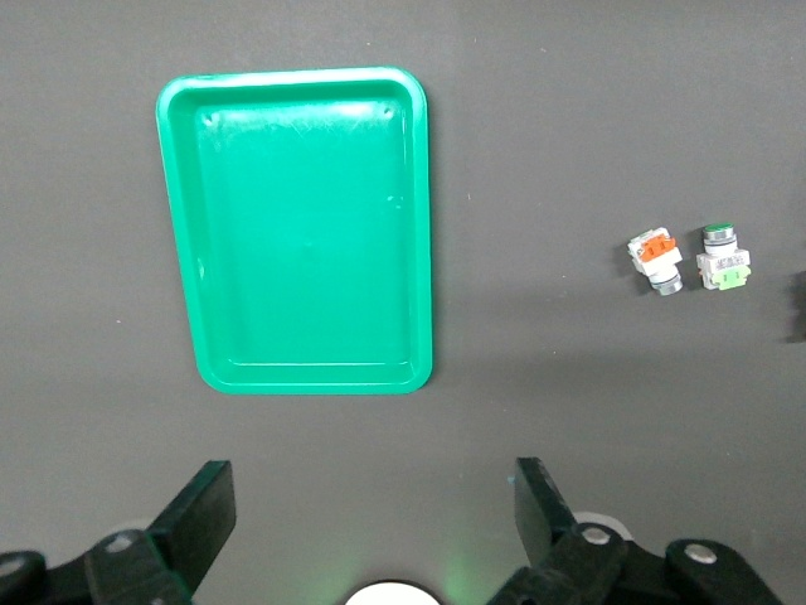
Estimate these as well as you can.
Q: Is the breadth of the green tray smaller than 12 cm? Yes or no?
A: No
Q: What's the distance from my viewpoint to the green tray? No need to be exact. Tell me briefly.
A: 50 cm or so.
